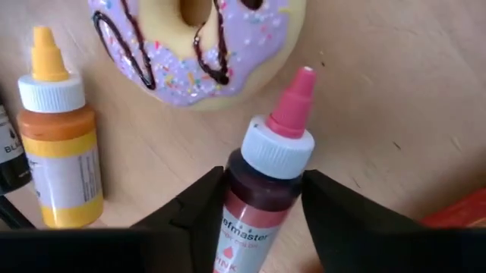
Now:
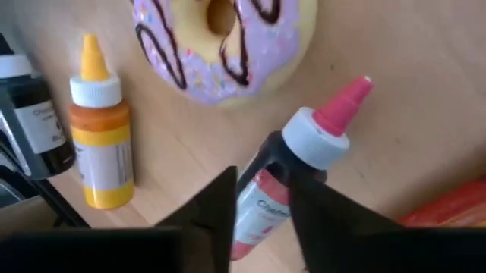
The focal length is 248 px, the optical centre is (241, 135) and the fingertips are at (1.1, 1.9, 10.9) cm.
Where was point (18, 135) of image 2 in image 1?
out of view
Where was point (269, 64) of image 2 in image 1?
[253, 57]
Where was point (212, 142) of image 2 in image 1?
[189, 150]
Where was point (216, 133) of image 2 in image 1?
[193, 140]
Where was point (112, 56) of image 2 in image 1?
[73, 53]
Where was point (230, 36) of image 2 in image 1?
[206, 25]
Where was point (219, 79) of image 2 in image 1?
[194, 76]
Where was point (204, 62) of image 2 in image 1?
[176, 57]
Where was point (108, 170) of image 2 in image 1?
[70, 185]
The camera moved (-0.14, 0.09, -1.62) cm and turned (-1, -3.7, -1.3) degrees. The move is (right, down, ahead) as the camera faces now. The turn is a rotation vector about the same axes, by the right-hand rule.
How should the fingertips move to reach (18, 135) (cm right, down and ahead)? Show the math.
In image 1: out of view, so can't triangulate
Depth by eye ≈ 18.5 cm
Right of the camera ≈ -16.9 cm
Down from the camera ≈ 0.0 cm
From the fingertips = (right, down, depth) − fingertips = (-16.9, 0.0, 18.5) − (1.1, 1.9, 10.9) = (-18.0, -1.9, 7.6) cm
Between the fingers? no
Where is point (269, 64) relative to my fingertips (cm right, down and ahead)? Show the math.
In image 1: (253, 57)
Lens distortion: small
Corrected for the turn = (253, 57) rotated by (1, 3.7, 1.3) degrees = (271, 52)
Parallax in y = 52 − 64 = -12 px
Pixels from centre = 52 − 135 = -83 px
Depth = (focal length × move down − pixels from centre × move ahead) / parallax = (248 × 0.09 − (-83) × (-1.62)) / (-12) = (22.32 − 134.46) / (-12) = -112.14 / (-12) = 9.3 cm
Right of the camera = (x − centre x) × depth / focal length = (269 − 241) × 9.3 / 248 = 1.1 cm
Down from the camera = (y − centre y) × depth / focal length = (64 − 135) × 9.3 / 248 = -2.7 cm
From the fingertips = (right, down, depth) − fingertips = (1.1, -2.7, 9.3) − (1.1, 1.9, 10.9) = (0.0, -4.6, -1.6) cm
Between the fingers? no
